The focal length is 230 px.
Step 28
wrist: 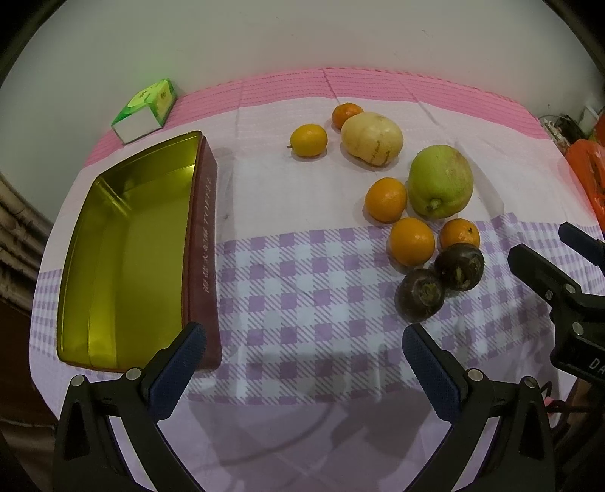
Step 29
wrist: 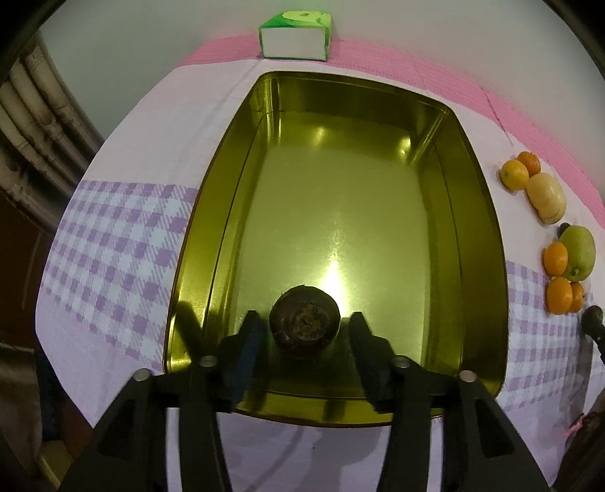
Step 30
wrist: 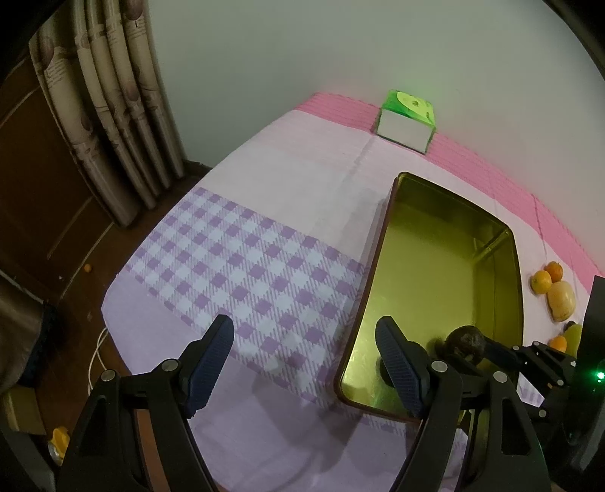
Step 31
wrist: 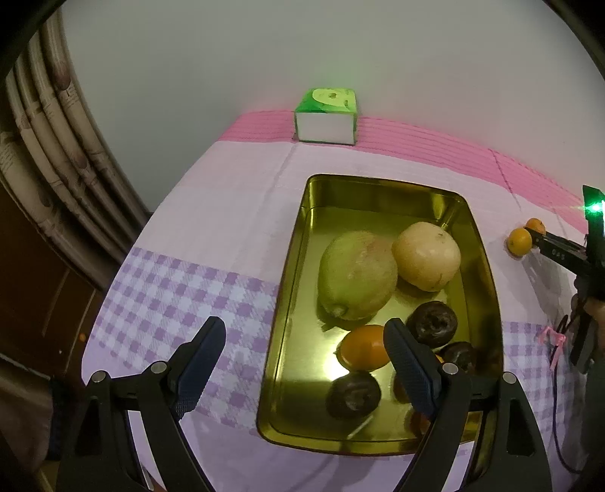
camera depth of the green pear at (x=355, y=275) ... 15 cm
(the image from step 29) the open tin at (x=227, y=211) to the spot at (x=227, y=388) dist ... 11 cm
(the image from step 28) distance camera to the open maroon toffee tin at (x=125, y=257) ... 20 cm
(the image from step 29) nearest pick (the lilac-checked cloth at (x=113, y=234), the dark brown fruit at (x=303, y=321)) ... The dark brown fruit
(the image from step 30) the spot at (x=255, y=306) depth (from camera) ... 20 cm
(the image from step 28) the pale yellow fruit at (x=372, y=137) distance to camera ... 19 cm
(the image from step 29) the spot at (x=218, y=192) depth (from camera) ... 13 cm
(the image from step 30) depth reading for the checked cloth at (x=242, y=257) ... 22 cm
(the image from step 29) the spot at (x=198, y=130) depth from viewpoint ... 19 cm
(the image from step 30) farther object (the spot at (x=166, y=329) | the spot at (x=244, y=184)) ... The spot at (x=244, y=184)
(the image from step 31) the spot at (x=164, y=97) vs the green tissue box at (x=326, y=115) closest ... The green tissue box at (x=326, y=115)
